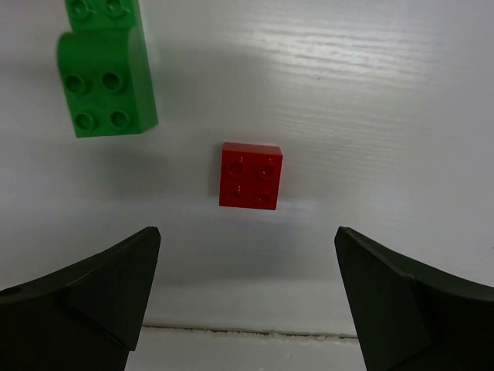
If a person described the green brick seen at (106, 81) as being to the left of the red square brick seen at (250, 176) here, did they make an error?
No.
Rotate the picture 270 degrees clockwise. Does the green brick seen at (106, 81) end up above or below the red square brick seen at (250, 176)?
Below.
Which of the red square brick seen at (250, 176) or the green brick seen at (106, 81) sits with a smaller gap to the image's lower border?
The red square brick.
